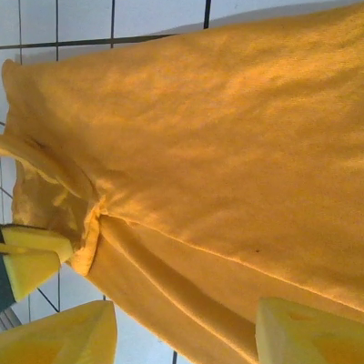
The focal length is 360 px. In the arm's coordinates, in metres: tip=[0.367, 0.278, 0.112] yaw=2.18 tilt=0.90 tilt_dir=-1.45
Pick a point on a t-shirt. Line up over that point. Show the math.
T-shirt: at (297, 126)
Going straight down, the gripper lands at: (346, 249)
Offset right in the picture ≈ -0.022 m
Offset up in the picture ≈ 0.054 m
Picture right, in the arm's axes = (cos(yaw), sin(yaw)) = (cos(2.18), sin(2.18)) = (-0.572, 0.820)
Picture up, in the arm's axes = (-sin(yaw), cos(yaw)) = (-0.820, -0.572)
Move = offset right × picture right + offset up × picture up = -0.022 × (-0.572, 0.820) + 0.054 × (-0.820, -0.572) = (-0.032, -0.049) m
Target = tip + move = (0.367, 0.278) + (-0.032, -0.049) = (0.335, 0.229) m
Distance to move = √((-0.032)² + (-0.049)²) = 0.059 m
Lined up before moving (within 0.02 m)? 0.059 ≥ 0.02, so no
